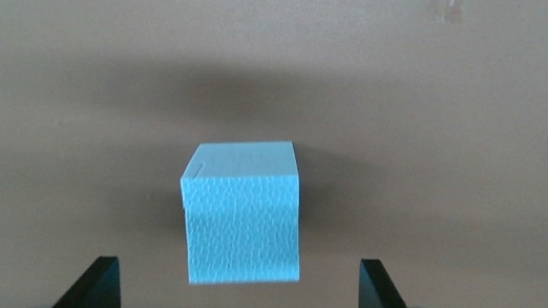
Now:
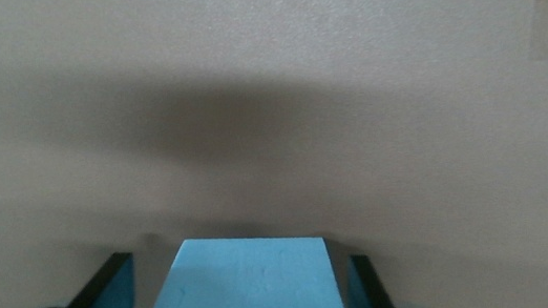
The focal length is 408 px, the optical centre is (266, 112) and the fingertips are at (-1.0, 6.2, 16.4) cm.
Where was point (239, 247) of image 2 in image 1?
[237, 146]
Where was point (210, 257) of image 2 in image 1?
[217, 151]
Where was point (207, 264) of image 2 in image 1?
[215, 155]
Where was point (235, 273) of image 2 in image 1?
[233, 158]
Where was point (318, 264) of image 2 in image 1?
[286, 152]
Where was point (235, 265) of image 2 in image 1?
[233, 154]
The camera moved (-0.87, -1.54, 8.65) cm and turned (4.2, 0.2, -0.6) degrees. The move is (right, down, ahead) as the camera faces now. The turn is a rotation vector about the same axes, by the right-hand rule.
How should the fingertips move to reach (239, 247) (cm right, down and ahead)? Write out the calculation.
In image 1: (237, 146)
Lens distortion: small
With the camera's turn undone = (237, 146) rotated by (-4.2, -0.2, 0.6) degrees = (235, 176)
Parallax in y = 176 - 247 = -71 px
Pixels from centre = 176 - 112 = 64 px
Depth = (focal length × move down - pixels from centre × move ahead) / parallax = (408 × (-1.54) - 64 × 8.65) / (-71) = (-628.32 - 553.6) / (-71) = -1181.92 / (-71) = 16.6 cm
Right of the camera = (x - centre x) × depth / focal length = (239 - 266) × 16.6 / 408 = -1.1 cm
Down from the camera = (y - centre y) × depth / focal length = (247 - 112) × 16.6 / 408 = 5.5 cm
Offset = (right, down, depth) - fingertips = (-1.1, 5.5, 16.6) - (-1.0, 6.2, 16.4) = (-0.1, -0.7, 0.2) cm
If I closed now, would that point be between the fingertips? yes
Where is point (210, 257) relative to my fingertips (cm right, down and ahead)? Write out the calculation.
In image 1: (217, 151)
Lens distortion: small
With the camera's turn undone = (217, 151) rotated by (-4.2, -0.2, 0.6) degrees = (215, 181)
Parallax in y = 181 - 257 = -76 px
Pixels from centre = 181 - 112 = 69 px
Depth = (focal length × move down - pixels from centre × move ahead) / parallax = (408 × (-1.54) - 69 × 8.65) / (-76) = (-628.32 - 596.85) / (-76) = -1225.17 / (-76) = 16.1 cm
Right of the camera = (x - centre x) × depth / focal length = (210 - 266) × 16.1 / 408 = -2.2 cm
Down from the camera = (y - centre y) × depth / focal length = (257 - 112) × 16.1 / 408 = 5.7 cm
Offset = (right, down, depth) - fingertips = (-2.2, 5.7, 16.1) - (-1.0, 6.2, 16.4) = (-1.2, -0.5, -0.3) cm
If I closed now, would that point be between the fingertips? yes
